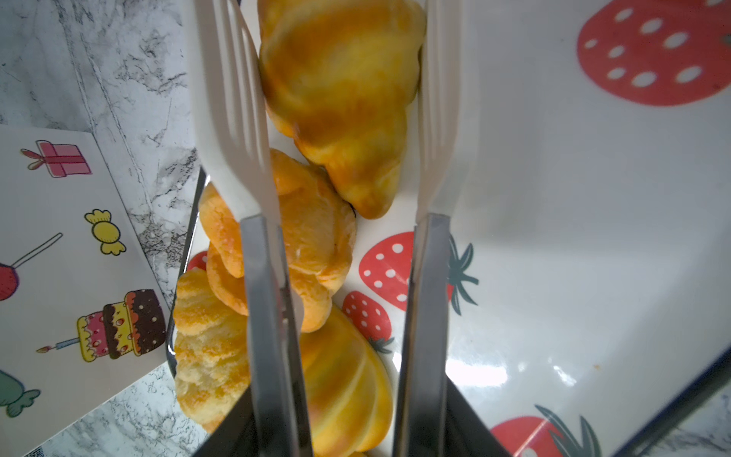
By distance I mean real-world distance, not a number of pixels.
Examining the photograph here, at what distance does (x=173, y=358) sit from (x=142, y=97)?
8.18 inches

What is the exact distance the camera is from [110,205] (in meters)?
0.232

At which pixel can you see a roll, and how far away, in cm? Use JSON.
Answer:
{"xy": [340, 98], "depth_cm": 9.9}

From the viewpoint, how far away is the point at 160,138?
0.210 meters

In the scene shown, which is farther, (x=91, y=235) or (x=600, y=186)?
(x=91, y=235)

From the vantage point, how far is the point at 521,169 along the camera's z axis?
0.118 meters

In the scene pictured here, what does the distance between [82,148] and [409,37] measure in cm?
30.1

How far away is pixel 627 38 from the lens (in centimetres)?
9.8

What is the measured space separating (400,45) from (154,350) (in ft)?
0.917

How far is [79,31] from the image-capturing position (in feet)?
0.748

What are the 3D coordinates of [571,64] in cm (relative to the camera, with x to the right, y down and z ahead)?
(9.0, -6.0, 10.5)

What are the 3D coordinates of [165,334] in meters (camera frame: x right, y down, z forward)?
(-0.170, 0.097, 0.229)

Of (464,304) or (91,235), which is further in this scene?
(91,235)

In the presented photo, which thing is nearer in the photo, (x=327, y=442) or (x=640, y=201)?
(x=640, y=201)

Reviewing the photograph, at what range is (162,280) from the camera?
238mm

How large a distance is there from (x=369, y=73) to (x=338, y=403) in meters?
0.143

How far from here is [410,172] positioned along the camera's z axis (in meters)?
0.136

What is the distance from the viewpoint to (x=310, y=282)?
4.91 inches
